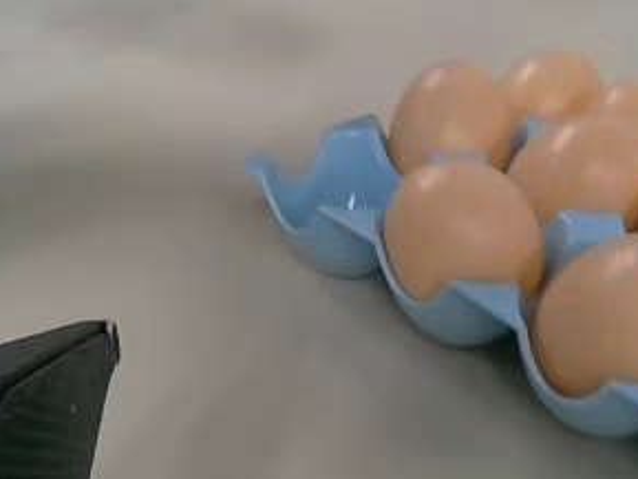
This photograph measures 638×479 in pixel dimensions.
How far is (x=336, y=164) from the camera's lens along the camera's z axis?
0.909 feet

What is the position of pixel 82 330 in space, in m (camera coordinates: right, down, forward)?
(-0.026, 0.010, 0.099)

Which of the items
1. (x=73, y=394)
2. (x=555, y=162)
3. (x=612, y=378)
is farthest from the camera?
(x=555, y=162)

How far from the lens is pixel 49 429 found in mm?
84

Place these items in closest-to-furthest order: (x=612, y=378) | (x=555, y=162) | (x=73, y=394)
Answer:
(x=73, y=394), (x=612, y=378), (x=555, y=162)

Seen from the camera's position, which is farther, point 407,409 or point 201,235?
point 201,235

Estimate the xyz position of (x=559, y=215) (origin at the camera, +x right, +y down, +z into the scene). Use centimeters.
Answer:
(6.6, -0.7, 23.9)

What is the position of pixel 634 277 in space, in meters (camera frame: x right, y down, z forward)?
(0.071, 0.008, 0.194)

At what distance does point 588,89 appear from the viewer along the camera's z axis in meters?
0.31

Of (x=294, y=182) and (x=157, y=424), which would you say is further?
(x=294, y=182)

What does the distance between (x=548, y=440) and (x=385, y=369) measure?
0.155 feet

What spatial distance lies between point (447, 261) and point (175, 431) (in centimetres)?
7.9

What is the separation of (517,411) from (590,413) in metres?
0.03

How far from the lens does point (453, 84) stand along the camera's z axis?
28.7 cm

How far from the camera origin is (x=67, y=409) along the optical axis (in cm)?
8.9

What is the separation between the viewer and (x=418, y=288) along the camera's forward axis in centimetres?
22.7

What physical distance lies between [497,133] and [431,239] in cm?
7.5

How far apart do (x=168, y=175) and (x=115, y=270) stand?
0.06 m

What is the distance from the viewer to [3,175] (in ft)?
1.02

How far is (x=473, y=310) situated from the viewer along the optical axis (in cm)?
22.1

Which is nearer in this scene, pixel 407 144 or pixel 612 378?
pixel 612 378

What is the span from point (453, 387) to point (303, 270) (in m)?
0.07

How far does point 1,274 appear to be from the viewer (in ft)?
0.86
